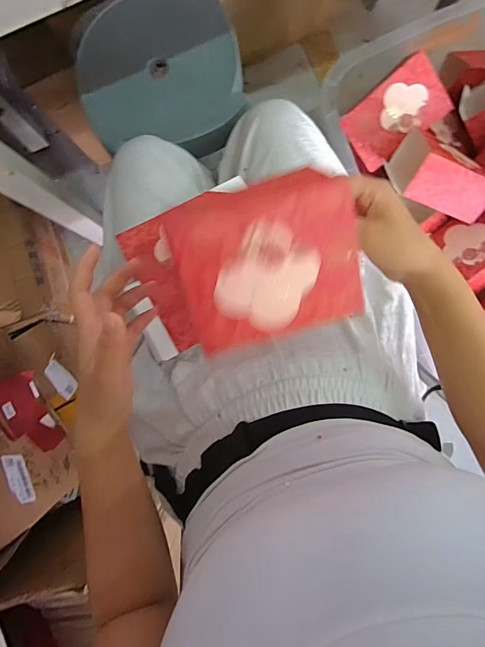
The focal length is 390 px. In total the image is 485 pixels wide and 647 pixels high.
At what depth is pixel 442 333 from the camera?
0.342 metres

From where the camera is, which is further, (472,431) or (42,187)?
(42,187)

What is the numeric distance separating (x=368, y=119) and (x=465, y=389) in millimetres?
455

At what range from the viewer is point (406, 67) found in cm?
57.9

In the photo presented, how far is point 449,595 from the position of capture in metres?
0.179

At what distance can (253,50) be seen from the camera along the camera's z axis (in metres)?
0.921

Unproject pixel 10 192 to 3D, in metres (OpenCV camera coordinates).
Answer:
(-0.364, -0.205, 0.611)

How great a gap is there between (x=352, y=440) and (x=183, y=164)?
44.2 centimetres

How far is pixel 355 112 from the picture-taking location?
0.598m

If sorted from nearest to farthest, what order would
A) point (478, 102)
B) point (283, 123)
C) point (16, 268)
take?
point (283, 123) < point (478, 102) < point (16, 268)

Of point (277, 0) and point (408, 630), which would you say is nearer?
point (408, 630)

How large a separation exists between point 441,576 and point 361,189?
0.273 meters

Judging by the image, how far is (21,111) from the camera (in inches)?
36.10

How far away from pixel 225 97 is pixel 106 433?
0.522 metres

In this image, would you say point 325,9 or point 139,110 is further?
point 325,9

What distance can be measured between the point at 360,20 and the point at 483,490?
1.222 meters

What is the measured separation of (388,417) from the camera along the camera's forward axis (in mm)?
382

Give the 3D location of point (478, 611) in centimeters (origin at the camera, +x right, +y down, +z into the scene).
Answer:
(10.5, 12.8, 17.3)

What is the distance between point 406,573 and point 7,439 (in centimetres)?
61.0

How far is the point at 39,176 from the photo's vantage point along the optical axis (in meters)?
0.649

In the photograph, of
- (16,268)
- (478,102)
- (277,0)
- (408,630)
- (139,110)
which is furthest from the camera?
(277,0)

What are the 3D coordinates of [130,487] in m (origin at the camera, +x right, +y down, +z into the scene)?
(-0.096, 0.140, 0.333)

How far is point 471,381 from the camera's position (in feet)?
1.112
